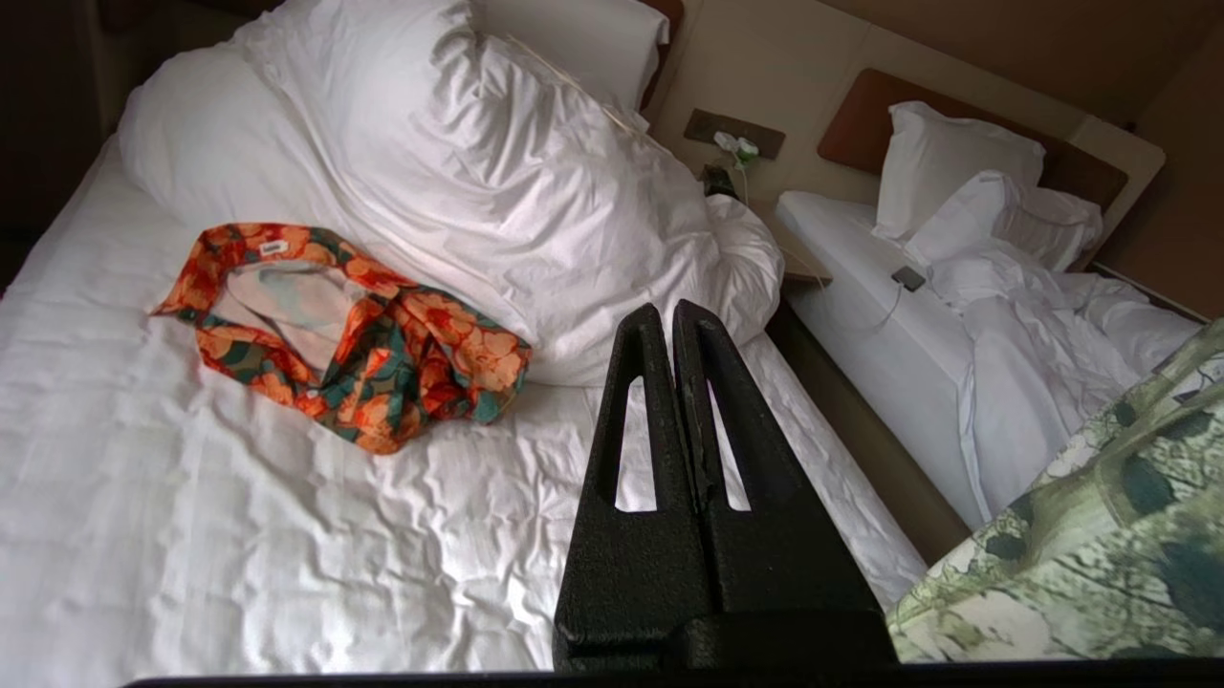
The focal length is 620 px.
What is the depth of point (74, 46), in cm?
95.3
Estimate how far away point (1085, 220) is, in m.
1.964
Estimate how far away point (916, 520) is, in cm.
159.2
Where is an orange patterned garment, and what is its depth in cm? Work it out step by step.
Pixel: (382, 354)
Endpoints: (189, 256), (494, 419)
Span in pixels = √((494 - 189)² + (419 - 256)²) = 346 px
Real span ≈ 44.1 cm
Distance = focal length · real span / span in pixels = 620 · 44.1 / 346 = 79.0 cm
